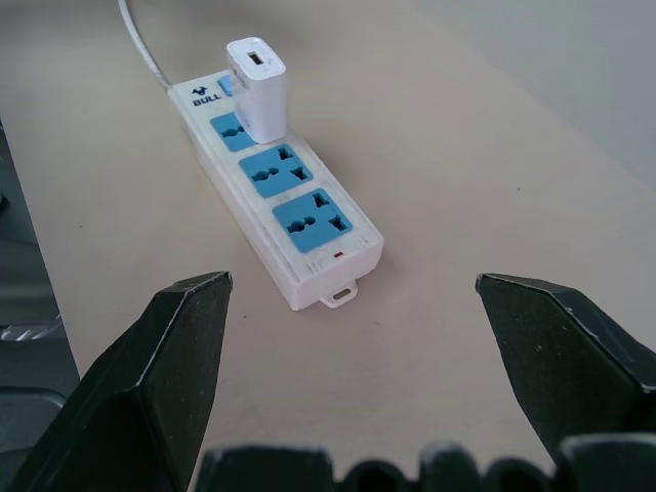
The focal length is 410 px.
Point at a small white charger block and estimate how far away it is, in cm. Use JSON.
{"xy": [258, 77], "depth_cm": 21.4}
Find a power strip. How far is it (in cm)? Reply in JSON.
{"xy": [313, 238], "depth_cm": 21.6}
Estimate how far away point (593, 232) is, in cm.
28.1
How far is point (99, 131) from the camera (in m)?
0.290
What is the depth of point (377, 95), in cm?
33.8
